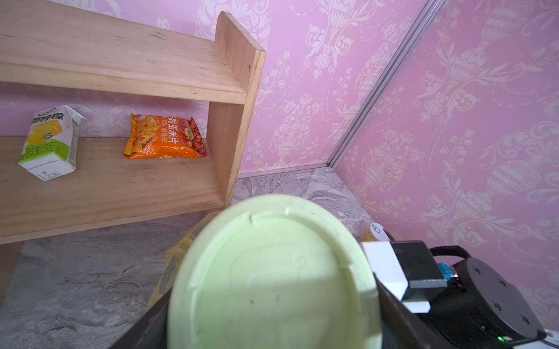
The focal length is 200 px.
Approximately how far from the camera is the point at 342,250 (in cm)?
7.9

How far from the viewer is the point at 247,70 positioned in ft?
0.807

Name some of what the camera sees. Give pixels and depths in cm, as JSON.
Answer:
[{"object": "carton", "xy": [48, 141], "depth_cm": 30.2}, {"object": "orange snack bag", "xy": [165, 137], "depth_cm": 39.7}]

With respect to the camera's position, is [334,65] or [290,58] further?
[334,65]

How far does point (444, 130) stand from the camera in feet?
2.111

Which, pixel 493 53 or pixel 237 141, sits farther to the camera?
pixel 493 53

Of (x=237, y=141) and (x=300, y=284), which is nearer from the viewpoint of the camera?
(x=300, y=284)

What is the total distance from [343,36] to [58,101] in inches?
27.91

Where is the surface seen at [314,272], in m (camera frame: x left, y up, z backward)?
(-0.015, -0.039, -0.081)

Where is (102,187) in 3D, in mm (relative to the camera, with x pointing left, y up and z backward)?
(299, -26, -335)

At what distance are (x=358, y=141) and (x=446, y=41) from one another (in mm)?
421

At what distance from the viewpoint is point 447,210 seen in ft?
2.154

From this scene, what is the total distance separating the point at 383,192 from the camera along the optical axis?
83.8cm

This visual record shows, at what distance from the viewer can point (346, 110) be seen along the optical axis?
2.700ft

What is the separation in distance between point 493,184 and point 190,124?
0.850 metres

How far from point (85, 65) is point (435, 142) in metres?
0.866

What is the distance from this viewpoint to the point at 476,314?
0.156 metres

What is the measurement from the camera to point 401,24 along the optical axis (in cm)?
64.5
